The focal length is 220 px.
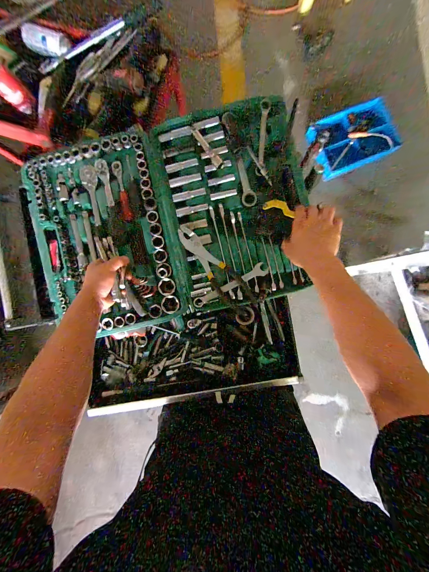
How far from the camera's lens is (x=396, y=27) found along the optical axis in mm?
990

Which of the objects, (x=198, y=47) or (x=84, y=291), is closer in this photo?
(x=84, y=291)

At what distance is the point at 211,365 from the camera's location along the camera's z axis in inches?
26.71

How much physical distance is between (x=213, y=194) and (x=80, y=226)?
0.33 meters

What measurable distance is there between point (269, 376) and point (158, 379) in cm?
34.3

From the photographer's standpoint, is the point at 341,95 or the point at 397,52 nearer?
the point at 397,52

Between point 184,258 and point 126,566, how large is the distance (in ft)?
1.65

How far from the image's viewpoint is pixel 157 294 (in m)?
0.50

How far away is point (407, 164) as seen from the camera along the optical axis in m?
1.03

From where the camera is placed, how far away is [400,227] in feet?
3.42

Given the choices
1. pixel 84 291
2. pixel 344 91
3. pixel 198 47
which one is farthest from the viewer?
pixel 344 91

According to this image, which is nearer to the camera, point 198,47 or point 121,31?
point 121,31

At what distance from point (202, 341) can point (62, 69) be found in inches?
34.96

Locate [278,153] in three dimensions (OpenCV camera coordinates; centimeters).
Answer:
(14.8, -30.7, 50.6)

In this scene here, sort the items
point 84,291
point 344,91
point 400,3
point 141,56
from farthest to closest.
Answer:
point 344,91 > point 400,3 > point 141,56 > point 84,291

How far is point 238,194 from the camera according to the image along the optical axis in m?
0.52

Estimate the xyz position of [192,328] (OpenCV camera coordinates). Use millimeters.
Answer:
(-66, 127, 661)

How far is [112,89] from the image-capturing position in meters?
0.61

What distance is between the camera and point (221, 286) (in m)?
0.51

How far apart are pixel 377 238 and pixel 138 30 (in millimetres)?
1296

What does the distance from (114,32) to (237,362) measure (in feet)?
3.30

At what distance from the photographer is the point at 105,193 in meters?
0.53

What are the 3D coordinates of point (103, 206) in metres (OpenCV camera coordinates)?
(-0.264, -0.191, 0.524)
